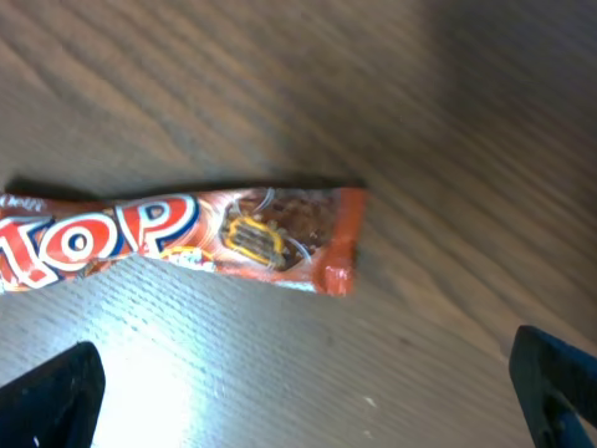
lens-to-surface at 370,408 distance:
209 mm
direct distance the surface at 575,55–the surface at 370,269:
152 mm
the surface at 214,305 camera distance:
203 mm
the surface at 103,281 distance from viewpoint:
200 mm
